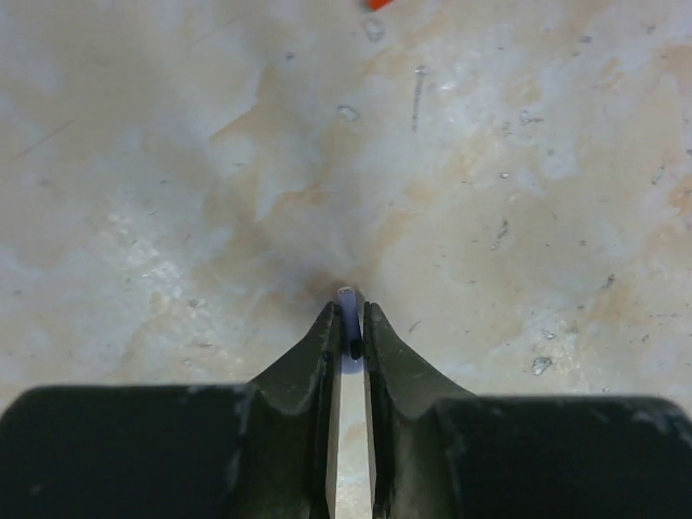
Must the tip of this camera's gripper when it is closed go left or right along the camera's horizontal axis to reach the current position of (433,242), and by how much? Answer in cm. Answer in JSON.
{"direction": "right", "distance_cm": 2.8}

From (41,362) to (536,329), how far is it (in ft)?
0.597

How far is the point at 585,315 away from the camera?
0.558ft

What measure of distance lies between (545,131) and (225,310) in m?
0.123

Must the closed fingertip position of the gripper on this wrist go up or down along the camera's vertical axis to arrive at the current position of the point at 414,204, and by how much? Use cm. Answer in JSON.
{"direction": "up", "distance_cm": 3.8}

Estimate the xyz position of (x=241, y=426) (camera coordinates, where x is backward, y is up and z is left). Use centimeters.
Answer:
(-3.9, -1.5, 1.0)

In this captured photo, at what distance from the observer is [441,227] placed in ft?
0.479

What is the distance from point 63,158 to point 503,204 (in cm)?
13.8

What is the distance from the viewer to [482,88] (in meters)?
0.130

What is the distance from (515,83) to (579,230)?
0.060 meters

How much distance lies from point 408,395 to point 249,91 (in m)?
0.095

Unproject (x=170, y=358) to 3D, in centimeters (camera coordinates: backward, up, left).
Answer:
(-14.9, -3.5, 6.4)

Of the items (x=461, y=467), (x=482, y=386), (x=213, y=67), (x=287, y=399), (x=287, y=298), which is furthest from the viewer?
(x=482, y=386)

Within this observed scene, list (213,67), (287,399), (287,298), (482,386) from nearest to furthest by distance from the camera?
(287,399) < (213,67) < (287,298) < (482,386)

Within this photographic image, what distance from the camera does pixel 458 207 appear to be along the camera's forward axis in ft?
0.473

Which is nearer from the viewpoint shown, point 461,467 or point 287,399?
point 461,467

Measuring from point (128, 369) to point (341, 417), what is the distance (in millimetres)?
82

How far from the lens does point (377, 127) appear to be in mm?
130

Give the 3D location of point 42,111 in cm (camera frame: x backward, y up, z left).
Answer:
(-11.5, 4.1, 8.5)

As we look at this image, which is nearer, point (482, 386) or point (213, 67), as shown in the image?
point (213, 67)

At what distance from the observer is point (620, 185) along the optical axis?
0.493 ft

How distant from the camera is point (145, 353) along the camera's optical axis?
0.481ft

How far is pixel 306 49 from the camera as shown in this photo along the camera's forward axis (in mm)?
119

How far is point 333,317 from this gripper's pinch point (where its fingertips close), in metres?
0.019

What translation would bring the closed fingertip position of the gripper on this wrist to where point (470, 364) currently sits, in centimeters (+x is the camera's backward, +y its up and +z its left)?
(-2.1, -2.3, -4.7)

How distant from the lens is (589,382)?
0.185 meters

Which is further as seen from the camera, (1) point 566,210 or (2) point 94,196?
(1) point 566,210
